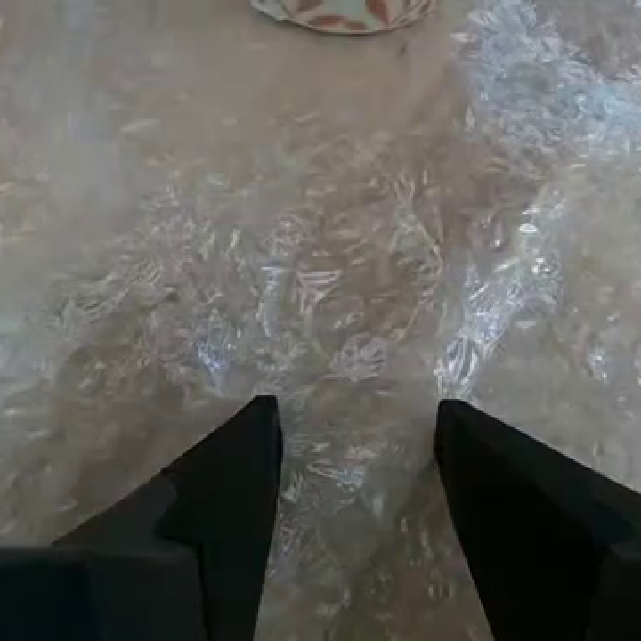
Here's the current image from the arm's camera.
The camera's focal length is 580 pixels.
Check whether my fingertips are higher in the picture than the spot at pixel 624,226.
No.
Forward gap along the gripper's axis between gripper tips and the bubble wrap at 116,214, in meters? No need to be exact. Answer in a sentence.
The forward offset of the bubble wrap at 116,214 from the gripper's fingertips along the approach axis is 0.02 meters.
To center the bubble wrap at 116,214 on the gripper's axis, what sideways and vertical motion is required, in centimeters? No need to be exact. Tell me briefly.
Go 5 centimeters to the left and 4 centimeters up.
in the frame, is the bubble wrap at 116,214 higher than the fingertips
Yes.
